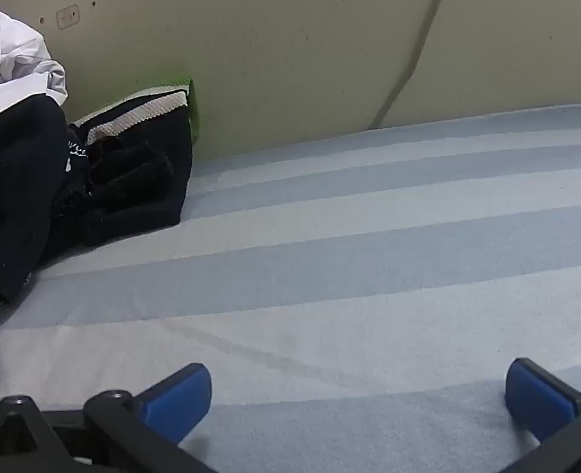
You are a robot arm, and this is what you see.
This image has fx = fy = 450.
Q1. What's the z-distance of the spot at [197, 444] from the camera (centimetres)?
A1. Roughly 14.4 cm.

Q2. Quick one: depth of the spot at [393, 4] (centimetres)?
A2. 45.4 cm from the camera.

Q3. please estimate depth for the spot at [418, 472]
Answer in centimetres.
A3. 11.8 cm from the camera.

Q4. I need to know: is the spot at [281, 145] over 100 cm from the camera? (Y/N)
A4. N

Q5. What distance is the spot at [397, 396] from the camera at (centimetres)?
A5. 14.9 cm.

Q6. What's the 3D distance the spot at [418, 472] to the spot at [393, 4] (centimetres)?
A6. That's roughly 48.2 cm.

